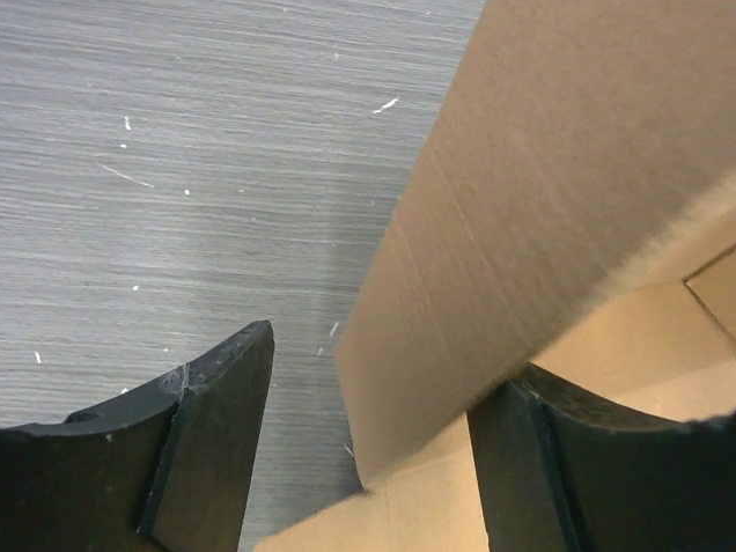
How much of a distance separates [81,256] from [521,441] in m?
0.301

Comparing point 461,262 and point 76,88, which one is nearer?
point 461,262

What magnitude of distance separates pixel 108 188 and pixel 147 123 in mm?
54

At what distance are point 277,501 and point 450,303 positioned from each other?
0.205m

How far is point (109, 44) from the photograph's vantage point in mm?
328

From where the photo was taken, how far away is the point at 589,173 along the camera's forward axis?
0.089 metres

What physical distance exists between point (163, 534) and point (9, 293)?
28.3cm

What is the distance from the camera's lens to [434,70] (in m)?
0.358

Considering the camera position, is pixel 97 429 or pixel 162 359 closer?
pixel 97 429

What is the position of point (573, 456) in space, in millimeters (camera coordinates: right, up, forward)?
(30, -26, 66)

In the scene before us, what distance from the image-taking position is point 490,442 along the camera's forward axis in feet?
0.362

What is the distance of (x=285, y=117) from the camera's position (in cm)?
33.3

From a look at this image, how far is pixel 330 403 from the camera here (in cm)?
29.3

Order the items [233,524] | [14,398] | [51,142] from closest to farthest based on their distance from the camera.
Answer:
[233,524] < [14,398] < [51,142]

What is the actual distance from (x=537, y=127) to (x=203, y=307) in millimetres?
248

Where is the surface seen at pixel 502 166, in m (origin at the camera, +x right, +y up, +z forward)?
(0.033, 0.027, 0.112)

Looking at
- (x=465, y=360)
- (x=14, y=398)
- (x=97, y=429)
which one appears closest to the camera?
(x=97, y=429)

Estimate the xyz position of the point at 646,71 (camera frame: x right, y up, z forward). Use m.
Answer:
(0.048, 0.035, 0.077)

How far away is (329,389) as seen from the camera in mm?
295

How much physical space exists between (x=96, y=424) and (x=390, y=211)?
0.274 meters

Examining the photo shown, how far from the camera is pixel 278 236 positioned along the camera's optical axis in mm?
312

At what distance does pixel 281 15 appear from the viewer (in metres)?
0.352

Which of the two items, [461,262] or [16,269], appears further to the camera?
[16,269]
